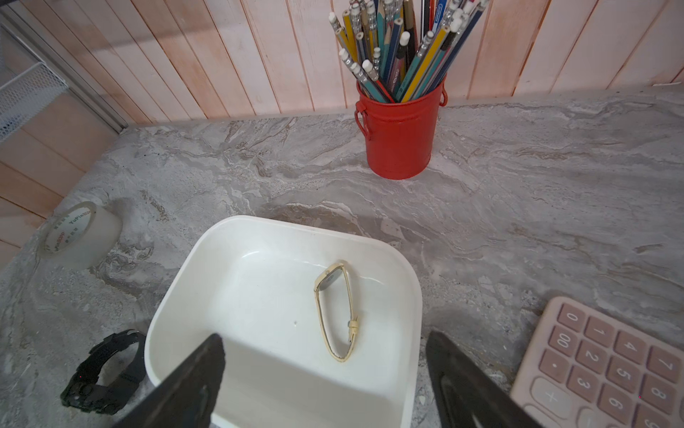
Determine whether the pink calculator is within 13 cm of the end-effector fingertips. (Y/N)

N.

